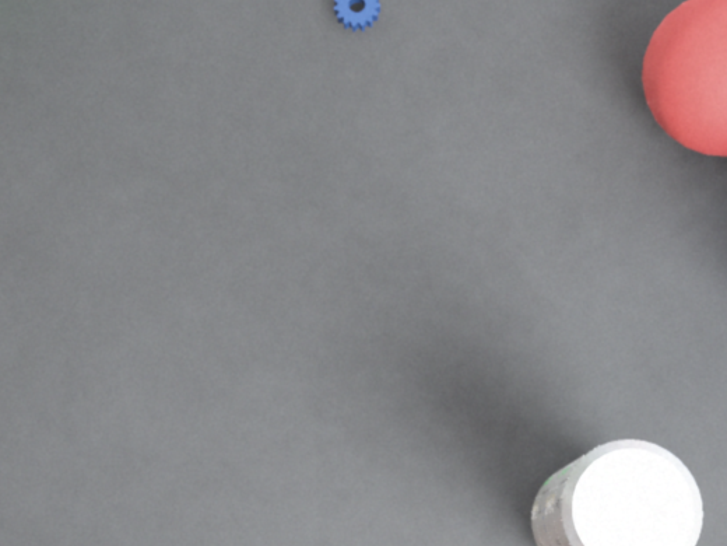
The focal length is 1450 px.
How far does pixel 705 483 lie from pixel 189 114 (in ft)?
1.003

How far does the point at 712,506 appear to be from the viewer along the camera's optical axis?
0.677m

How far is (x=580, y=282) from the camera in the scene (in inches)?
27.53

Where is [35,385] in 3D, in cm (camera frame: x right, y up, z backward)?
(-15.7, -5.4, -69.6)

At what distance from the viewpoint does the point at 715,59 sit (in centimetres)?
64.7

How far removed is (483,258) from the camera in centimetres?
70.3

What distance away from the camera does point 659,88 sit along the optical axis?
666mm

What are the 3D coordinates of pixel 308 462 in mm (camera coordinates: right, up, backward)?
(-26, -89, -685)

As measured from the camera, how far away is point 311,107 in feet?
2.363

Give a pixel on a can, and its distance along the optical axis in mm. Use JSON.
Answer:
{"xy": [618, 514], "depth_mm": 545}

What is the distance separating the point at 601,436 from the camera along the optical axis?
0.684m

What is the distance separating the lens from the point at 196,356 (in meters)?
0.697
